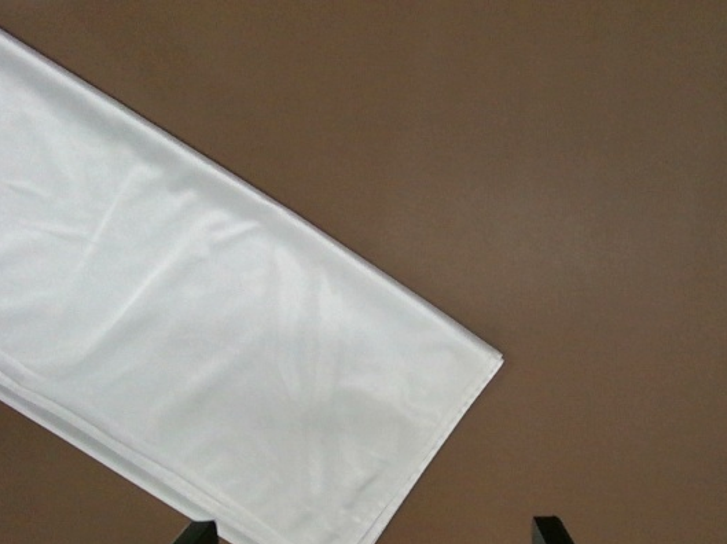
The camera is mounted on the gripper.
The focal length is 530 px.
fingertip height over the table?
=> I'd estimate 428 millimeters.
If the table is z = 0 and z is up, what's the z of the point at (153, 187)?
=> Its height is 0 millimeters.
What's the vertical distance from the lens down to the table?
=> It's 586 millimeters up.
